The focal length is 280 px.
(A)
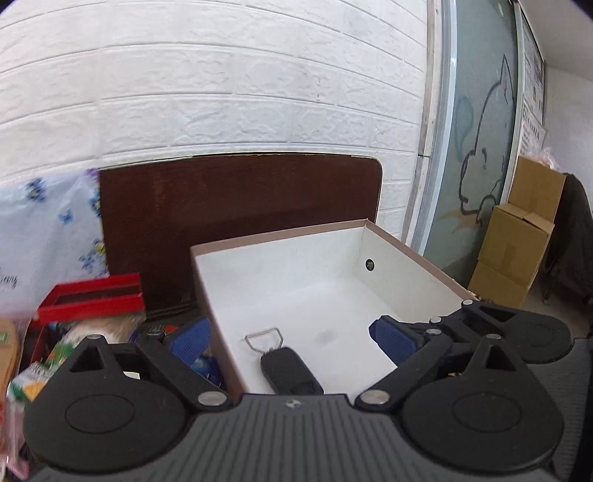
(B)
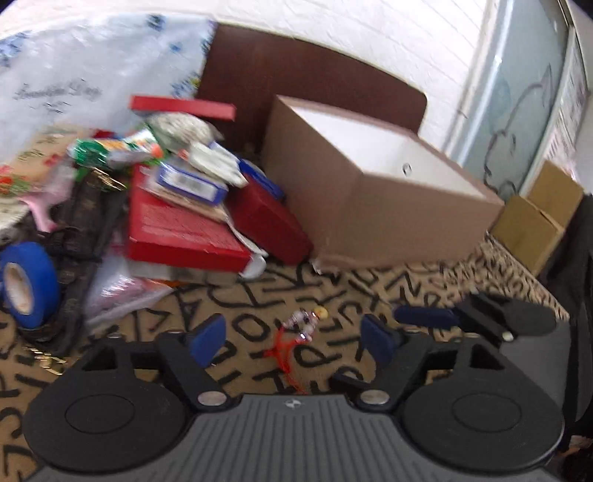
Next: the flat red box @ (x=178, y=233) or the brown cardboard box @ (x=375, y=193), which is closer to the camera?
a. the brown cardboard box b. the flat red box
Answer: b
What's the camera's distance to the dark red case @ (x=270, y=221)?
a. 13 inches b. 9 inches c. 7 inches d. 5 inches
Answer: b
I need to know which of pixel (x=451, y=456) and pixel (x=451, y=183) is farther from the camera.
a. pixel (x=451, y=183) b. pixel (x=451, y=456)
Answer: a
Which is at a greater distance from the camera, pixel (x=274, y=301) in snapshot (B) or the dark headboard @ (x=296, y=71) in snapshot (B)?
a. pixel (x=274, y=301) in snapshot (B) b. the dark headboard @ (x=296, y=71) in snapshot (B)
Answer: b
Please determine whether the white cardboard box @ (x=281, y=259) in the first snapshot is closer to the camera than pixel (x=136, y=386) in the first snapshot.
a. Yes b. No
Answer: b
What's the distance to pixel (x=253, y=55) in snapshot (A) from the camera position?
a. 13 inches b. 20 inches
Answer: a
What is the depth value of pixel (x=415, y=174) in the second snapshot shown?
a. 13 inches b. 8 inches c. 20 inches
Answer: c
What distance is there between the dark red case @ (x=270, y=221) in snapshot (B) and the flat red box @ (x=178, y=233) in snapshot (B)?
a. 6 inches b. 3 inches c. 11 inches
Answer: b
